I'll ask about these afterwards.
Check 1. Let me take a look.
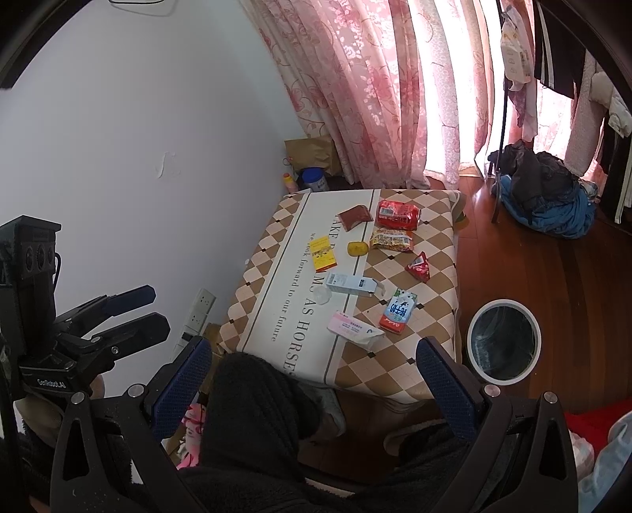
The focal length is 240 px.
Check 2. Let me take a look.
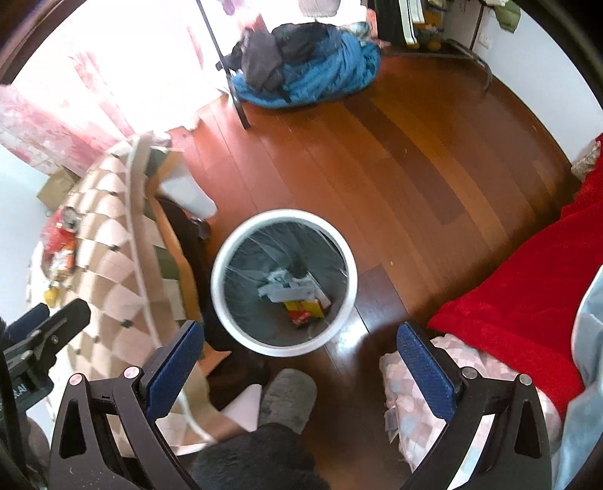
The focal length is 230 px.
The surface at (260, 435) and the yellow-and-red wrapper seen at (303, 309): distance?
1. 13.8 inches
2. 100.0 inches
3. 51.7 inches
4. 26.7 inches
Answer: 1.
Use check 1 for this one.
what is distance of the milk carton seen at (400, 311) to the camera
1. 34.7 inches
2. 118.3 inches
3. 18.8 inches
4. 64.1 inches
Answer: 3.
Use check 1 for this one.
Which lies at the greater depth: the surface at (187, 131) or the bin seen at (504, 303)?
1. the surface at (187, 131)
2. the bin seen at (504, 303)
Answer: 1.
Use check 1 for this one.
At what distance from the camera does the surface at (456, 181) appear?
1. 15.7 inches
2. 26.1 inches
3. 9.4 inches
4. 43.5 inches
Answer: 4.
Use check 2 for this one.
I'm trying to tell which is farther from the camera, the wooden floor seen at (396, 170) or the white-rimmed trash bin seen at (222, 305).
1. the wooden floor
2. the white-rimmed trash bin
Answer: 1.
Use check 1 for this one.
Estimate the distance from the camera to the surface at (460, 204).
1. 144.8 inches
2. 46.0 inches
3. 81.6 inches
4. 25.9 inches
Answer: 4.
